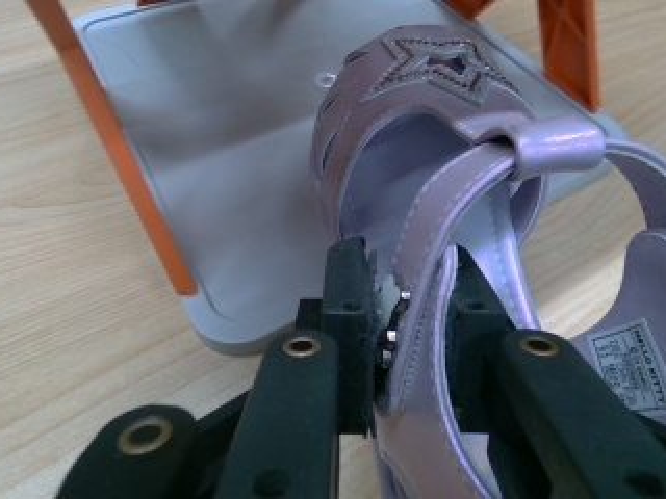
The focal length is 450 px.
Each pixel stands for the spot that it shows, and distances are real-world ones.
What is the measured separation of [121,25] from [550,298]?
29.7cm

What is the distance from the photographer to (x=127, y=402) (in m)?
0.167

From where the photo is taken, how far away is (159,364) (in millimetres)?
175

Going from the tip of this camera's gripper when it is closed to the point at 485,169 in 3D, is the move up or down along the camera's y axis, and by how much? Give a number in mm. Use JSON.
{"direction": "up", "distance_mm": 21}

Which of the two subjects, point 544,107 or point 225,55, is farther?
point 225,55

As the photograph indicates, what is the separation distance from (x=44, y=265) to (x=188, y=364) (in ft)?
0.272

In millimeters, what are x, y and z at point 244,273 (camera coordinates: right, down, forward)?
(-36, 10, 188)

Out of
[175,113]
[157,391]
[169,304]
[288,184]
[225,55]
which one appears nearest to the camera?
[157,391]

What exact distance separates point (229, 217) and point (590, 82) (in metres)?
0.205

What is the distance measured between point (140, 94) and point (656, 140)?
0.293 meters

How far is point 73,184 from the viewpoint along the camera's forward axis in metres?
0.226

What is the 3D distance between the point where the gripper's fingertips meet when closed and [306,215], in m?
0.099

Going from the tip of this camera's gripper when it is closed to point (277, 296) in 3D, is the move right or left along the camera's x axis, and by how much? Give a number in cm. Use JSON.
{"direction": "left", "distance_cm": 3.5}

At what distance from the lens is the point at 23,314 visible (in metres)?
0.186

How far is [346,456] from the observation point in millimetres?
157

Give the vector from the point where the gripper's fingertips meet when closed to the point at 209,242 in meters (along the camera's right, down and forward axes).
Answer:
(-0.067, -0.011, 0.083)

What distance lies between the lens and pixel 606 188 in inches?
9.07

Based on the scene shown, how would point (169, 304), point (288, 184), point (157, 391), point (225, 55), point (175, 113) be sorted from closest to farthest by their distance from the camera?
point (157, 391) < point (169, 304) < point (288, 184) < point (175, 113) < point (225, 55)

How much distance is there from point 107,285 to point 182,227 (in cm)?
3.9

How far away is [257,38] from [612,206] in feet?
0.750

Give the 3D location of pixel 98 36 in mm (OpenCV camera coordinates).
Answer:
(-145, -132, 282)

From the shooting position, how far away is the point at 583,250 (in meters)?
0.207

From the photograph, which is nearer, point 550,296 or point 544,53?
point 550,296

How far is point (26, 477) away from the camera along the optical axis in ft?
0.504

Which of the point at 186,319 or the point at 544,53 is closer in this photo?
the point at 186,319

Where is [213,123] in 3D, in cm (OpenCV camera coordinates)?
(-6.3, -6.6, 24.0)

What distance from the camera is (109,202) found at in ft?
0.721
